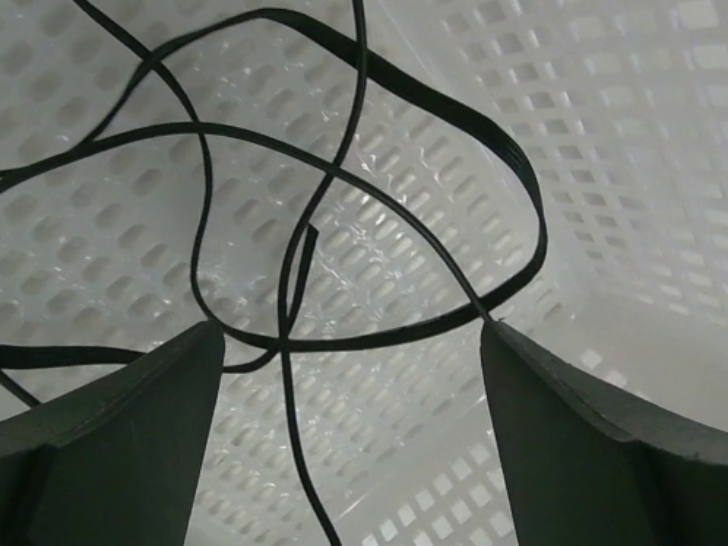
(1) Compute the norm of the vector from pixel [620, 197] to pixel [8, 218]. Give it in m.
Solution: 0.189 meters
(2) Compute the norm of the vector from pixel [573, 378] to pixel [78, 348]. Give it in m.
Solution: 0.159 meters
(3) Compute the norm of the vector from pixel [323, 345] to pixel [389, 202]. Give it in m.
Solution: 0.060 meters
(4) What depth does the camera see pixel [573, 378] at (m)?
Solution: 0.100 meters
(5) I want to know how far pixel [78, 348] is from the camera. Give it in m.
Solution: 0.187 meters
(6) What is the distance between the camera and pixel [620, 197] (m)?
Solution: 0.178 meters
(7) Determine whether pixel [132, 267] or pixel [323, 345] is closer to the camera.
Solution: pixel [132, 267]
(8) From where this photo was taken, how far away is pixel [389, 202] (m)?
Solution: 0.198 meters
